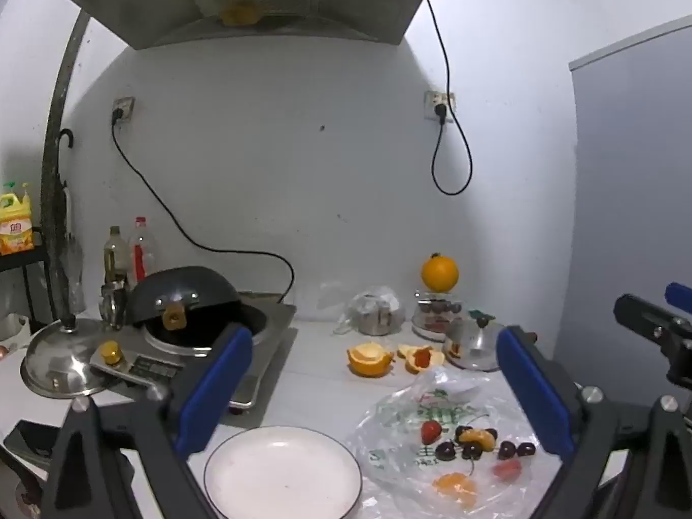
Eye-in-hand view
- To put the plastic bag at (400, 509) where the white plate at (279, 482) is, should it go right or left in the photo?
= left
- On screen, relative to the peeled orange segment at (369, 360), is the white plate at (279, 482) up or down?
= down
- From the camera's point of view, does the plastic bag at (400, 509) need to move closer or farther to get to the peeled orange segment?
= farther
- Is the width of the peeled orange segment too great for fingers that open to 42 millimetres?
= Yes
